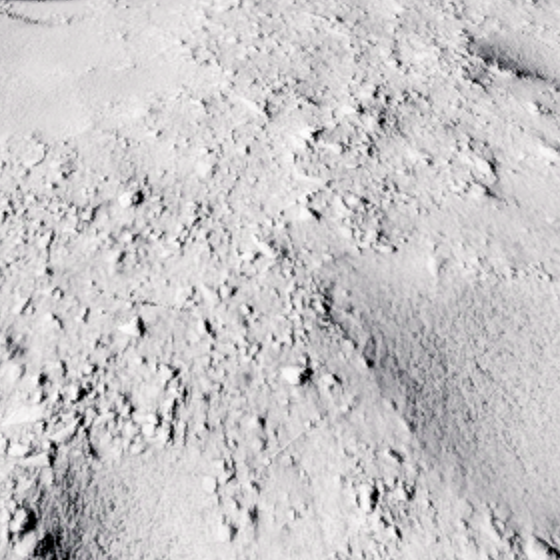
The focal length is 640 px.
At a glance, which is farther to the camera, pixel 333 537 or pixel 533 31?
pixel 533 31

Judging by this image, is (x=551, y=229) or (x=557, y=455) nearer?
(x=557, y=455)

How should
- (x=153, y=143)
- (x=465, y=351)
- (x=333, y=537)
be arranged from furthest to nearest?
(x=153, y=143) → (x=465, y=351) → (x=333, y=537)

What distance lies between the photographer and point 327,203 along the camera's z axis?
8.41 feet

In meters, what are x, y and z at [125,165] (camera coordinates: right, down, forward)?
(-0.66, -0.49, 2.60)

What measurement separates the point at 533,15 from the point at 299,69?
67.2 inches

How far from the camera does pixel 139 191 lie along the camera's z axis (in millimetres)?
2502

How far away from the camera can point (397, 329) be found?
218 cm

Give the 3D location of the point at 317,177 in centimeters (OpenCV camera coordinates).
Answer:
(15, -44, 267)

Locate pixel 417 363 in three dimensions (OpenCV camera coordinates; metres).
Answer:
(0.41, 0.23, 2.10)

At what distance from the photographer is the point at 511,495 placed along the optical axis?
1857 mm

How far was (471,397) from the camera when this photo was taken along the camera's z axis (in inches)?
80.4

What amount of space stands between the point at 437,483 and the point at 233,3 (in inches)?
119

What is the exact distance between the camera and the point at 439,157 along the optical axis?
9.33 ft

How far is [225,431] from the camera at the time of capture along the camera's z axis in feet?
6.14

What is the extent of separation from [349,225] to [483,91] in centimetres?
132

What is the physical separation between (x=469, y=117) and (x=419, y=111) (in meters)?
0.23

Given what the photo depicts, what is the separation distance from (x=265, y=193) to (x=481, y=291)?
87cm

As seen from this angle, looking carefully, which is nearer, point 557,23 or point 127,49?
point 127,49

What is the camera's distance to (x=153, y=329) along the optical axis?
2069 millimetres

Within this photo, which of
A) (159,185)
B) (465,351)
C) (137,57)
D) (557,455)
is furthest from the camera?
(137,57)

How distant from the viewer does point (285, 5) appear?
3793mm

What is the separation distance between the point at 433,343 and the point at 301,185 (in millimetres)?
843
